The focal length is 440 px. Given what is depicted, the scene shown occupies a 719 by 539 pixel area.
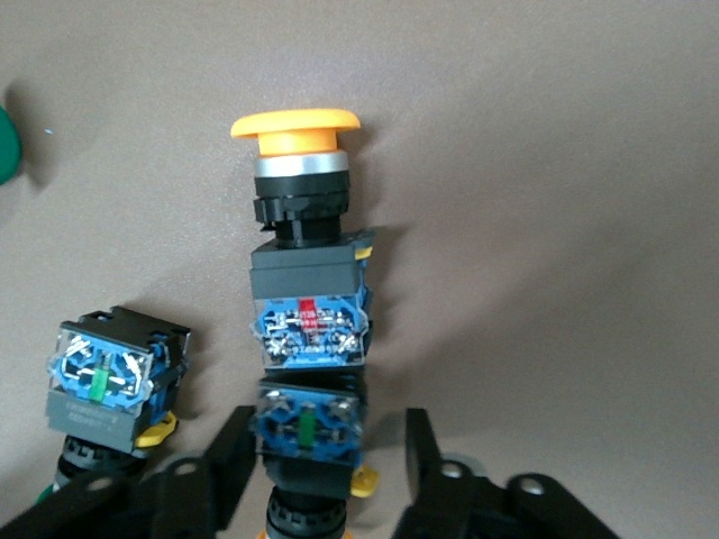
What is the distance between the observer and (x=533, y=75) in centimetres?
14.1

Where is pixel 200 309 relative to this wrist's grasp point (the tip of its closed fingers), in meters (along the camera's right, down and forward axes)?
(-0.052, -0.045, 0.004)

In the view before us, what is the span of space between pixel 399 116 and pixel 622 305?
10.2cm

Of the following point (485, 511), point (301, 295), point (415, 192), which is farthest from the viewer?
point (415, 192)

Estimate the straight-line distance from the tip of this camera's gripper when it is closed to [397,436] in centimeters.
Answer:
2.6

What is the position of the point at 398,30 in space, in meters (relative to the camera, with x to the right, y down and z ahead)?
(0.012, -0.079, 0.143)

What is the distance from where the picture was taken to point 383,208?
0.504ft

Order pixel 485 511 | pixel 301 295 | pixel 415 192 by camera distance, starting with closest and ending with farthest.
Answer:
pixel 485 511 < pixel 301 295 < pixel 415 192

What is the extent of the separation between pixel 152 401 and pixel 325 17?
0.146 m

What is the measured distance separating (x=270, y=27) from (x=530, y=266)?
0.399ft

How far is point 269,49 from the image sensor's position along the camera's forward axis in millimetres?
147

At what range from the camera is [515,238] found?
0.496 ft

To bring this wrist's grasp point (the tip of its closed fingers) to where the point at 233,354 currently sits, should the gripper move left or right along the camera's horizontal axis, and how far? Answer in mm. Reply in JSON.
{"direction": "left", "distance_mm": 40}

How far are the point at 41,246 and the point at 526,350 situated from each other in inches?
7.50

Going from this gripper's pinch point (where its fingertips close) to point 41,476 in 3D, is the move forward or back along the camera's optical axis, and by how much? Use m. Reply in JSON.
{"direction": "forward", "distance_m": 0.026}

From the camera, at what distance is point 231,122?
15.3 cm

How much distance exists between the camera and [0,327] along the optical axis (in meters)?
0.178

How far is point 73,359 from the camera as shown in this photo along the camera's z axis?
146 mm

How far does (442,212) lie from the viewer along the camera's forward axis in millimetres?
152

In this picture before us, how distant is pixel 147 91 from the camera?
0.505ft

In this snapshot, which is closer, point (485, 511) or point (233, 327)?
point (485, 511)

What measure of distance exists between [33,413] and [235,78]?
6.47 inches

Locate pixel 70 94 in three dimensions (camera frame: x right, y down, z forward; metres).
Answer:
(-0.107, -0.064, 0.157)

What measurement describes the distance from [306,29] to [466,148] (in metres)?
0.067

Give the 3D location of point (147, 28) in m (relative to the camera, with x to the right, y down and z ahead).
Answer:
(-0.075, -0.085, 0.150)

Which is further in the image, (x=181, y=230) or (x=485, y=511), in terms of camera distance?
(x=181, y=230)

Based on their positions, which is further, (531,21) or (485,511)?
(531,21)
